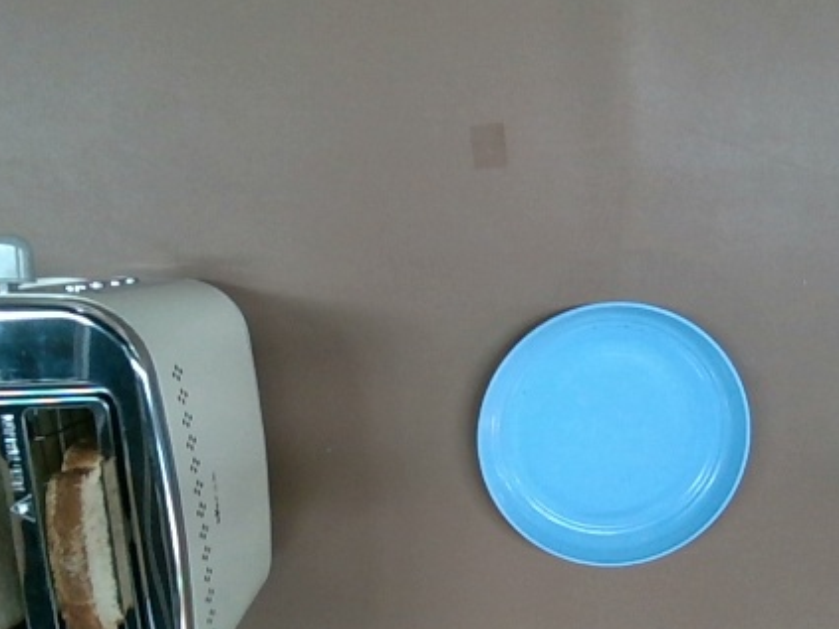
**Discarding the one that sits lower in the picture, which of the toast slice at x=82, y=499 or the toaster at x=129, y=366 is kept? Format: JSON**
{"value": "the toaster"}

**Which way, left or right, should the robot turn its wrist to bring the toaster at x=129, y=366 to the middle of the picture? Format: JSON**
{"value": "left"}

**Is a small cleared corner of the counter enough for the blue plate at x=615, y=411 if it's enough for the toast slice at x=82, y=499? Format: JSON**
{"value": "no"}

